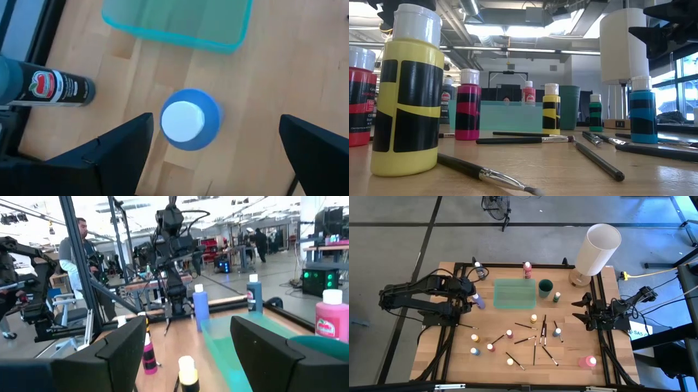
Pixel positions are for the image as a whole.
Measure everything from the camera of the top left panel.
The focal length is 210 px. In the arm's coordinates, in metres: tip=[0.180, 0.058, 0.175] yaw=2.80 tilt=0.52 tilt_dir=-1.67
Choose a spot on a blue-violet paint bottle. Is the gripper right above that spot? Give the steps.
Blue-violet paint bottle: pixel (189, 121)
Where the gripper would land: (219, 121)
Offset right in the picture ≈ -0.018 m
Offset up in the picture ≈ 0.001 m
Picture right, in the arm's axes = (cos(yaw), sin(yaw)) = (cos(2.80), sin(2.80)) = (-0.942, 0.335)
Picture up, in the arm's axes = (-sin(yaw), cos(yaw)) = (-0.335, -0.942)
Move = offset right * picture right + offset up * picture up = -0.018 * (-0.942, 0.335) + 0.001 * (-0.335, -0.942) = (0.017, -0.007) m
New position = tip + move = (0.180, 0.058) + (0.017, -0.007) = (0.197, 0.051) m
Distance to move = sqrt(0.017^2 + (-0.007)^2) = 0.018 m
Lined up (within 0.02 m)? 0.018 < 0.02, so yes
